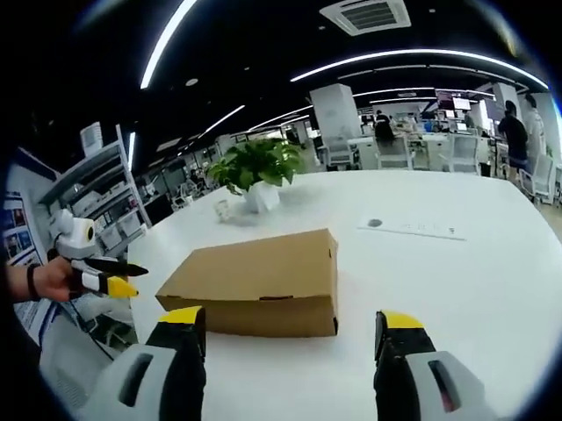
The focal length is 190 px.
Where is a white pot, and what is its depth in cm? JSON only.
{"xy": [262, 197], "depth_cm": 72.0}
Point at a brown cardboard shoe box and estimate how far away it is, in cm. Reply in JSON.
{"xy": [268, 287], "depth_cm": 21.6}
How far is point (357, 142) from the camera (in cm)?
281.1
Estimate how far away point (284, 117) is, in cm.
534.1
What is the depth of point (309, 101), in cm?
493.6
